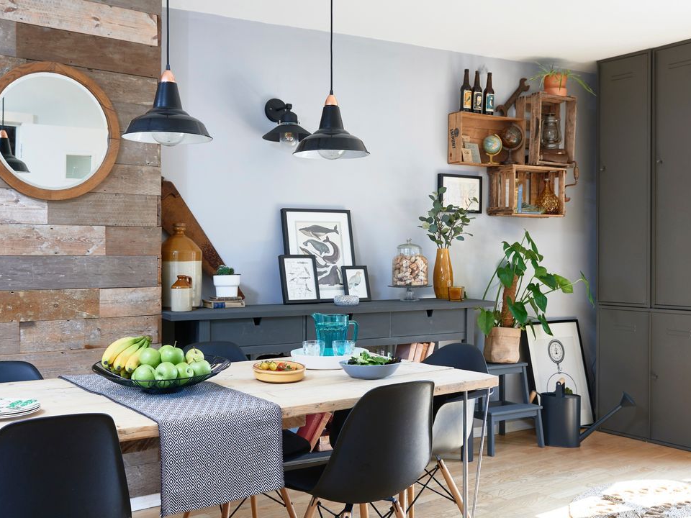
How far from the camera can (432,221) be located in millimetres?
4628

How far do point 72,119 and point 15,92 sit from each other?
0.26m

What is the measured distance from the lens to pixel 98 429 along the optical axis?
184 centimetres

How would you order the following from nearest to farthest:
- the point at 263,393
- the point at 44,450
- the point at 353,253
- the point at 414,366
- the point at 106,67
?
the point at 44,450 → the point at 263,393 → the point at 414,366 → the point at 106,67 → the point at 353,253

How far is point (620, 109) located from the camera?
512 cm

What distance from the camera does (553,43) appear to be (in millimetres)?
4771

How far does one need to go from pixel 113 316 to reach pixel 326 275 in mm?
1287

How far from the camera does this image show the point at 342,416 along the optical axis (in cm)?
307

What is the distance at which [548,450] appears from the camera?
15.6 ft

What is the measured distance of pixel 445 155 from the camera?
16.3ft

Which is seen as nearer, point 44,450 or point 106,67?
point 44,450

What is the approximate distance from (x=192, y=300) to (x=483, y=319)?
1.88 m

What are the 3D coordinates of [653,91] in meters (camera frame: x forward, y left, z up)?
(4.90, -2.02, 1.10)

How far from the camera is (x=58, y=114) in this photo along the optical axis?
3.43 meters

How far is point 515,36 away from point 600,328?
6.91ft

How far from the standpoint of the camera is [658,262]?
193 inches

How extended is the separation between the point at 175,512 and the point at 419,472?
2.61ft

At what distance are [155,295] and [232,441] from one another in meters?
1.73

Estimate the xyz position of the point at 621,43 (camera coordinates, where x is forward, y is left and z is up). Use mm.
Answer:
(4786, -1766, 1379)

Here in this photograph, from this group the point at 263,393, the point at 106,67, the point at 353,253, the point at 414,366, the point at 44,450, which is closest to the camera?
the point at 44,450

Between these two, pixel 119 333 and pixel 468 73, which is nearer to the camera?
pixel 119 333

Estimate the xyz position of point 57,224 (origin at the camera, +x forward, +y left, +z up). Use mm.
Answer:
(3440, 1295, 154)
